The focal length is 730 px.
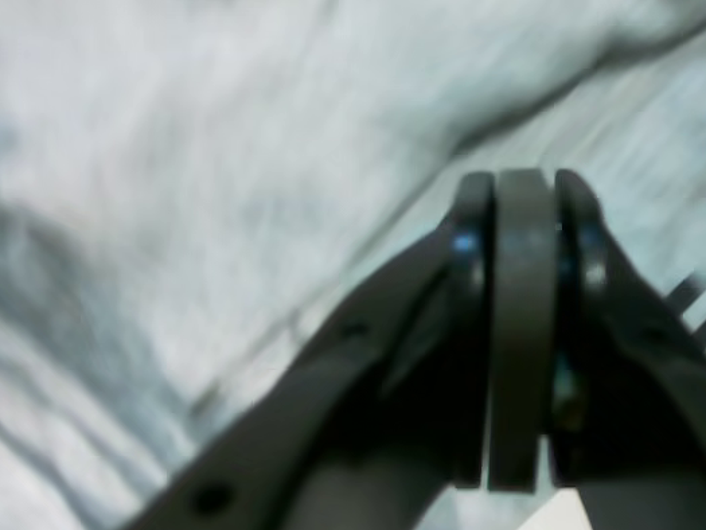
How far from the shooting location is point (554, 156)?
0.17 meters

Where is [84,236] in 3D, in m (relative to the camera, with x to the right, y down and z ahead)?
(-0.048, -0.005, 0.149)

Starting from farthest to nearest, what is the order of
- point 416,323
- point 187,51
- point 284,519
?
point 187,51, point 416,323, point 284,519

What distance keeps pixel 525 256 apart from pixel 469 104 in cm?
8.0

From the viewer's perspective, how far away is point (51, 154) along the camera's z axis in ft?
0.49

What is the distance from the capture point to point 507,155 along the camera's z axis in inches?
6.54

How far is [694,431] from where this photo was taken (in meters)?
0.06

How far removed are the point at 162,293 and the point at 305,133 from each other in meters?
0.04

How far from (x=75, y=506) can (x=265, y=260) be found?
0.187 ft

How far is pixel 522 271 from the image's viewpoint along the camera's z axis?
0.09 metres

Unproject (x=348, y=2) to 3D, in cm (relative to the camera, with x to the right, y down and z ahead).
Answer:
(0.0, -5.6, 15.9)

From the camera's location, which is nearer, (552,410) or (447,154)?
(552,410)

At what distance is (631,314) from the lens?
0.276ft

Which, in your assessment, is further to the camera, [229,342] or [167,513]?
[229,342]

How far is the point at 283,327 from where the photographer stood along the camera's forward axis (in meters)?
0.16

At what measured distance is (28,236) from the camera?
0.484ft

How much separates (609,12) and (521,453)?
0.12 meters

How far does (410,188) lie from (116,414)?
7.2 centimetres

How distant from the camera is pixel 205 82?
0.506 feet

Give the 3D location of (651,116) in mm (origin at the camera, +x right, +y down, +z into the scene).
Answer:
(76, -38, 175)

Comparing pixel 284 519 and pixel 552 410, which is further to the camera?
pixel 552 410

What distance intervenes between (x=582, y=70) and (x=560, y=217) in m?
0.09

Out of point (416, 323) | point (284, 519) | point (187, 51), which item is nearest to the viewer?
point (284, 519)
